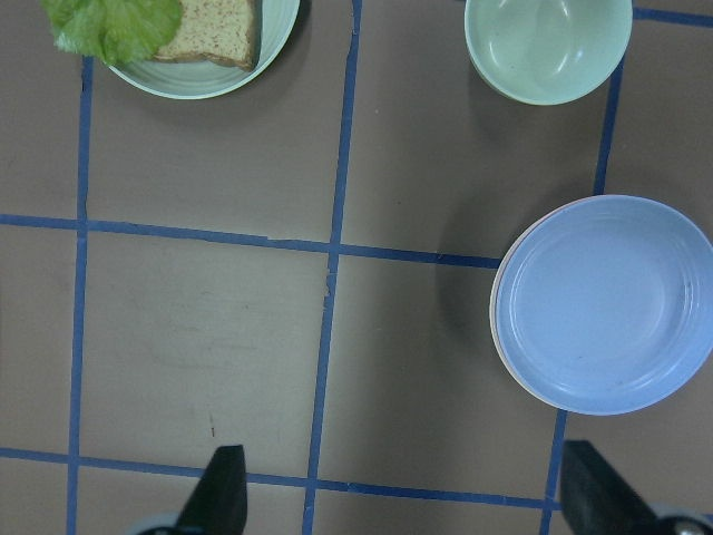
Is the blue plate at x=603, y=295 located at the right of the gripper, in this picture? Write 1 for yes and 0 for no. 1
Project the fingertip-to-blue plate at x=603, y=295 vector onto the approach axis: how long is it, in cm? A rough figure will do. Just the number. 34
